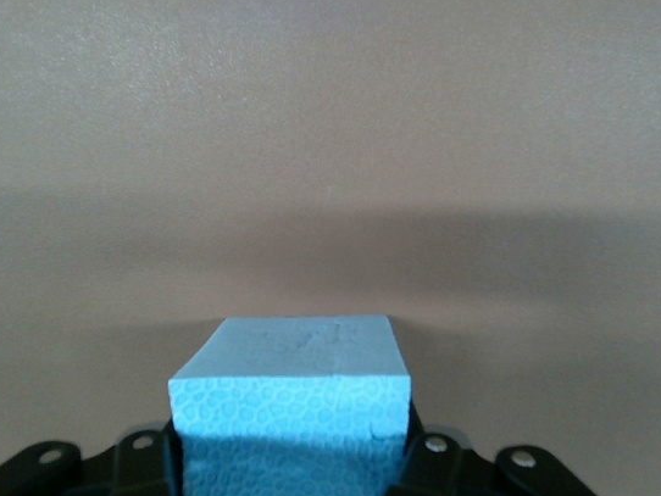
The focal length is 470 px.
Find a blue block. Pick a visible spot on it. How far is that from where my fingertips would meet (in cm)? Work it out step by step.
Where the fingertips would meet: at (306, 400), depth: about 16.4 cm
Blue block: at (292, 406), depth: about 12.1 cm
Forward = object depth - fingertip depth = 12.1 - 16.4 = -4.3 cm
Right of the fingertips: about -0.1 cm
Down from the fingertips: about -1.4 cm
Straight-line distance = sqrt(forward^2 + right^2 + down^2) = sqrt((-4.3)^2 + (-0.1)^2 + (-1.4)^2) = 4.5 cm
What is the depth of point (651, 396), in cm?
17.8
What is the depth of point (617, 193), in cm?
16.6
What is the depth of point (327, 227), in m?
0.168
